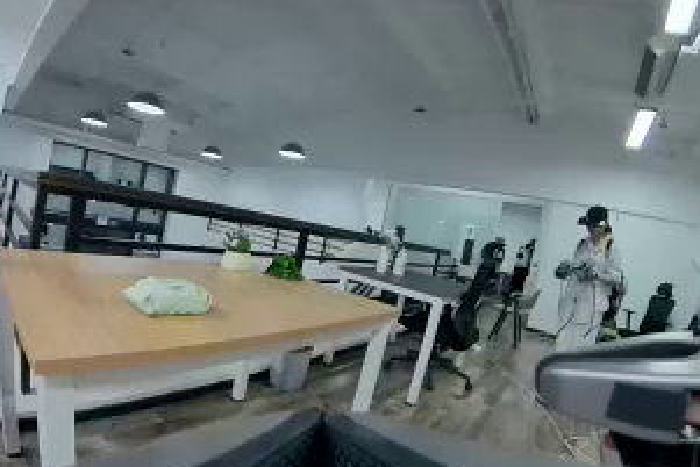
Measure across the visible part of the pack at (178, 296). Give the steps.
Physical span ≈ 19.2 cm
Opposite edges: (124, 296), (210, 296)
Apparent span = 210 − 124 = 86 px
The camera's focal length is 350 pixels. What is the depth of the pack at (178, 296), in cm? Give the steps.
Distance from the camera = focal length × physical span / apparent span = 350 × 19.2 / 86 = 78.1 cm
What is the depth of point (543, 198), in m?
5.035
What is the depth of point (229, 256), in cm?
149.0
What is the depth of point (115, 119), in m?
6.075
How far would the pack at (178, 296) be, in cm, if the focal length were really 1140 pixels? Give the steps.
Distance from the camera = focal length × physical span / apparent span = 1140 × 19.2 / 86 = 254.5 cm
